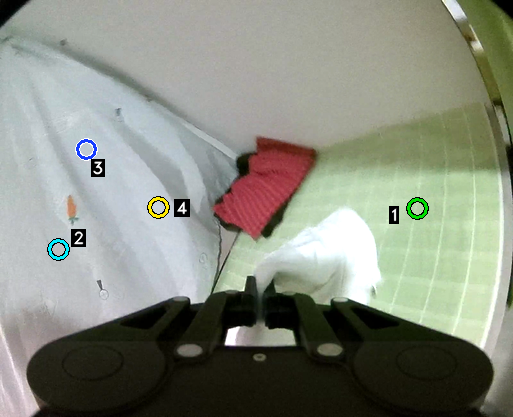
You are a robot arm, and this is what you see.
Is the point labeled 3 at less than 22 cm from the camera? no
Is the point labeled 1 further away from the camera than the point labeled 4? no
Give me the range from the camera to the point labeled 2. 42.5 cm
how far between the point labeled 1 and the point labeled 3 73.1 cm
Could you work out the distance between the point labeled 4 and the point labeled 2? 30.7 cm
